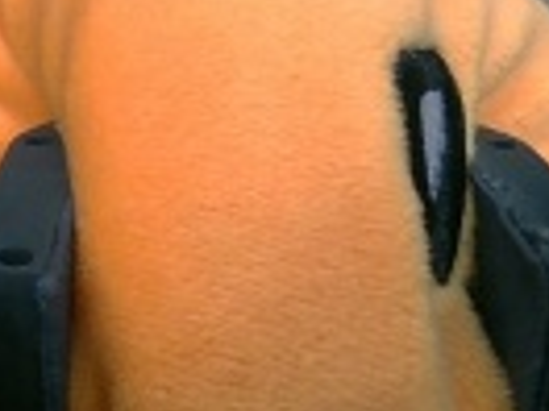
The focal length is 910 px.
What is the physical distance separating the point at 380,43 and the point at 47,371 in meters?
0.04

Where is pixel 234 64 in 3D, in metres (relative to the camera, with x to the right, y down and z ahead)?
(-0.004, -0.013, 0.083)

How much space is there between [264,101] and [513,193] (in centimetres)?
2.6

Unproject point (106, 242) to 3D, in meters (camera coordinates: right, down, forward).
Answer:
(-0.015, 0.003, 0.079)

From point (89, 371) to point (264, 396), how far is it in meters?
0.02

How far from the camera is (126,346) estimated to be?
0.08 metres

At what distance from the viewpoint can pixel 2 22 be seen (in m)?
0.11

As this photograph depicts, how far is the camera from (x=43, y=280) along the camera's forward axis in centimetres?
6.9

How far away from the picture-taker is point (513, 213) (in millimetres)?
84

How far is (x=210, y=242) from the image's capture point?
7.8 cm

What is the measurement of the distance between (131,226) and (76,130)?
13mm

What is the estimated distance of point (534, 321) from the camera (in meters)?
0.08

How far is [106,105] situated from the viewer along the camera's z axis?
0.08 metres

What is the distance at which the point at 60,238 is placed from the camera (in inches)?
3.02

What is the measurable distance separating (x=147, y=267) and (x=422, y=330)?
2.4cm

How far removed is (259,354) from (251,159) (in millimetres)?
17

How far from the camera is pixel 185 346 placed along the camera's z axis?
76mm

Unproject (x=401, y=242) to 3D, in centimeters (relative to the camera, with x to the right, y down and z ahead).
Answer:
(1.1, 0.3, 8.1)
